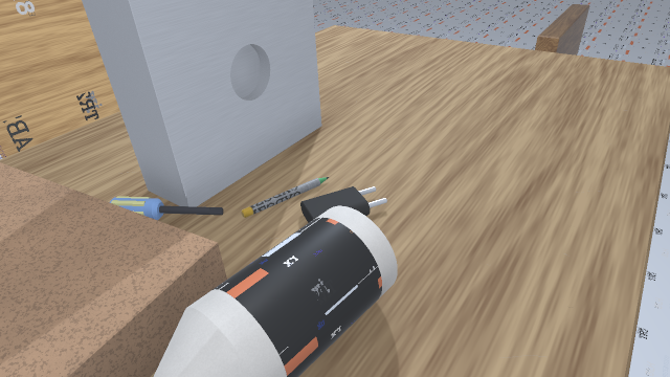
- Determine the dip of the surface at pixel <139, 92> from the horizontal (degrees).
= 90
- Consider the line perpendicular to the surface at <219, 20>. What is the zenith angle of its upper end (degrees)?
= 90
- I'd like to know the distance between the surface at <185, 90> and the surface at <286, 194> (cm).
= 12
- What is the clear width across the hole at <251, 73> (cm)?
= 5
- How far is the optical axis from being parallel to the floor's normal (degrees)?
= 56
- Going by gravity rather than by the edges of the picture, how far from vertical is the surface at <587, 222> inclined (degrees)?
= 90
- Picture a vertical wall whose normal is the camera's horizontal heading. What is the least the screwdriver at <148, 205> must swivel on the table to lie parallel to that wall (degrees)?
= 7
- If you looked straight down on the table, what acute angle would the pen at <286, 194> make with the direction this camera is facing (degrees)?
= 56
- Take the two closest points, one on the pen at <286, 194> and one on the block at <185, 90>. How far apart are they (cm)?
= 4
